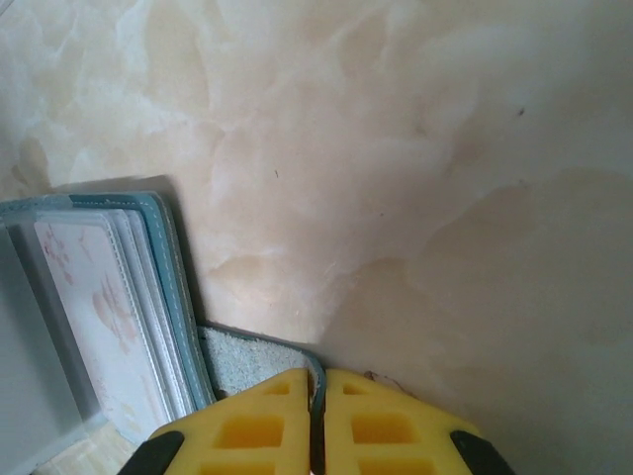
Determine the distance from point column 247, row 324 to point column 447, row 238. (in m)
0.060 m
Determine the distance from point column 352, row 341 to point column 45, row 251. (in m)
0.115 m
Determine the distance from point column 326, row 391 to point column 34, row 418. (in m)
0.126 m
point column 352, row 341 vs point column 34, row 418, which is further away
point column 34, row 418
